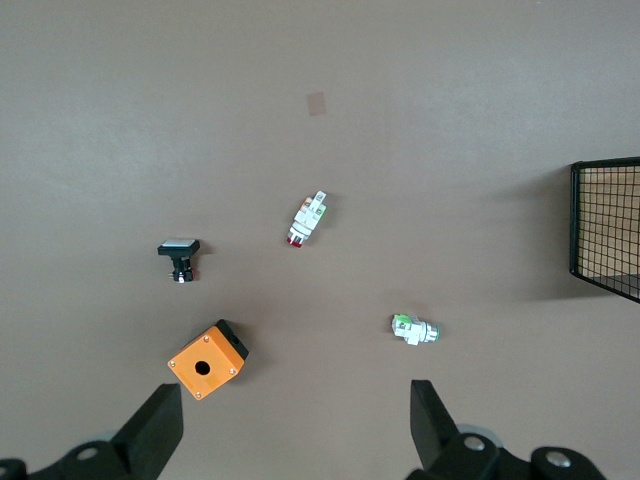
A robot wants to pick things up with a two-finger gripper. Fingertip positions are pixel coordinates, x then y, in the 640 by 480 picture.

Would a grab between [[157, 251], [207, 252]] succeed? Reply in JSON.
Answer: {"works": true}

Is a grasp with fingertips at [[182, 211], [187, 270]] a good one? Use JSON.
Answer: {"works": false, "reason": "slips"}

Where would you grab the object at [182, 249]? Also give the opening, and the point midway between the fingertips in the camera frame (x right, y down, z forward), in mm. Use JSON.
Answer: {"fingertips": [[155, 233], [207, 263]], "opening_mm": 88, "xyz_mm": [-207, 6, 566]}

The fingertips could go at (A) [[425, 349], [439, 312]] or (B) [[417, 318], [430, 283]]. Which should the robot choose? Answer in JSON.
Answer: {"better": "A", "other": "finger_hits_object"}

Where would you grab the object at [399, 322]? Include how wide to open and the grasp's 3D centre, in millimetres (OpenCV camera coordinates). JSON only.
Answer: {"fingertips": [[408, 350], [418, 304]], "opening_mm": 72, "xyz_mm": [132, 122, 566]}

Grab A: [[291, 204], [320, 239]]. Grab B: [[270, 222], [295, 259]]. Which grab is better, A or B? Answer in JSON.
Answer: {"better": "A", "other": "slips"}

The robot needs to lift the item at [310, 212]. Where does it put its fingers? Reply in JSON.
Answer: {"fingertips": [[292, 208], [323, 226]]}

